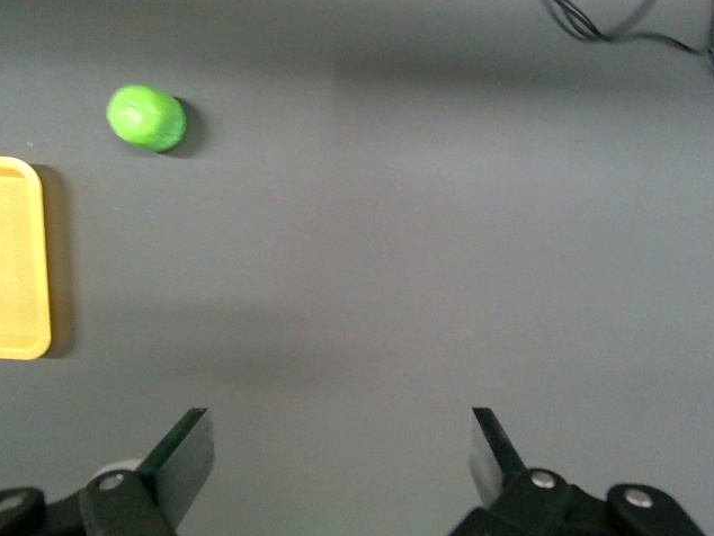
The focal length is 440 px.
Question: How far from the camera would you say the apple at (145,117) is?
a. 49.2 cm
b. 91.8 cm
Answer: a

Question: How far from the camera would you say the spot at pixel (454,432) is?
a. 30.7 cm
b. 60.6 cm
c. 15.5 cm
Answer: b

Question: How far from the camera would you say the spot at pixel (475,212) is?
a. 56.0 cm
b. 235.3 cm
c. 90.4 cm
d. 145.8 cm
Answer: a

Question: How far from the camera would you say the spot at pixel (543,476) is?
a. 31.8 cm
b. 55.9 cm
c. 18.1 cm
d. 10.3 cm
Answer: d

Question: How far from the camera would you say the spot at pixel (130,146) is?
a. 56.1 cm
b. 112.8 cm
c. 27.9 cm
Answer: a

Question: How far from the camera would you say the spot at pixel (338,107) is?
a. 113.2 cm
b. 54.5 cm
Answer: b

